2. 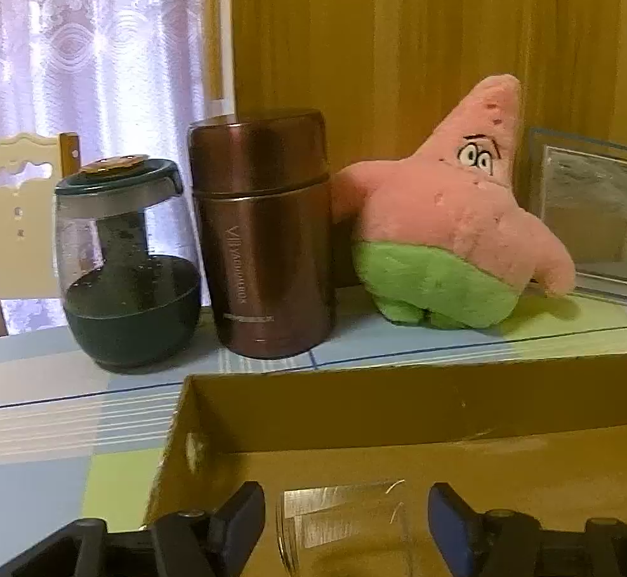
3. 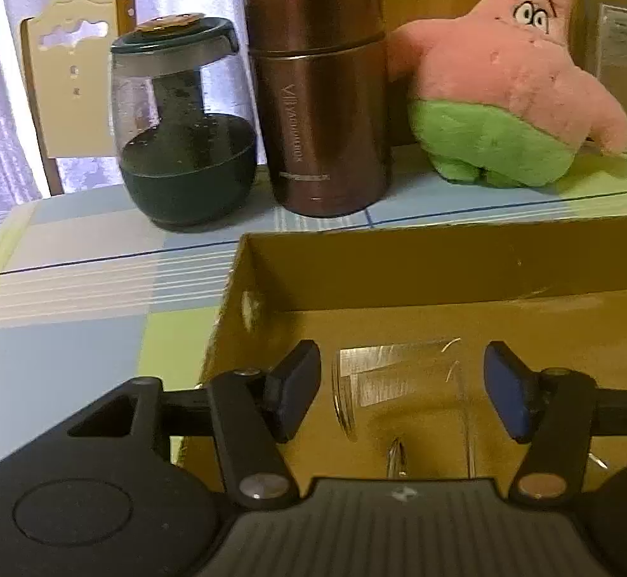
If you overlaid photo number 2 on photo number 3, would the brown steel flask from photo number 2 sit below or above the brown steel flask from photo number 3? Below.
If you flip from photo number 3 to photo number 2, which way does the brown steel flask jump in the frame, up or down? Down.
